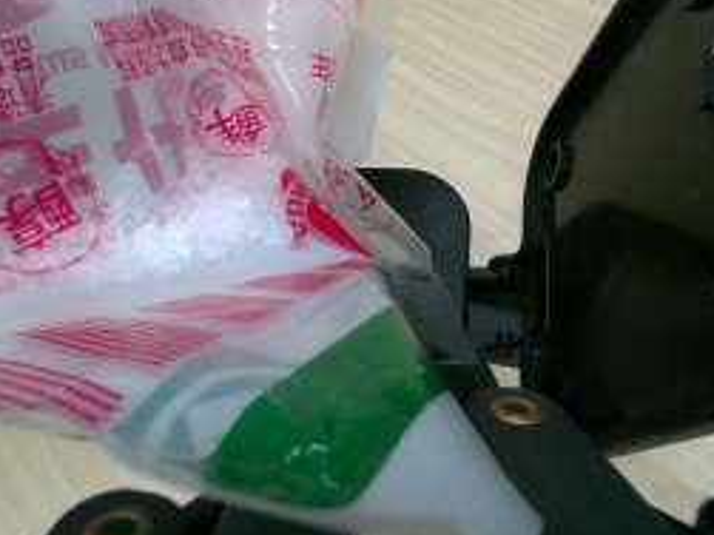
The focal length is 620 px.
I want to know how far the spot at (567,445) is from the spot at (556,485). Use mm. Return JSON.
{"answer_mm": 7}
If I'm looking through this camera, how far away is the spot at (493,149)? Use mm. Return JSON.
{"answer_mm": 258}
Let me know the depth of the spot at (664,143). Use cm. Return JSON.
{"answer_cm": 9.0}
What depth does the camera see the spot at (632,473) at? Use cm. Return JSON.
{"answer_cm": 19.9}
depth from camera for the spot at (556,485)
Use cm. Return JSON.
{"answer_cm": 6.1}
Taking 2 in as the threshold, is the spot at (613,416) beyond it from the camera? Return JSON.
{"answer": true}
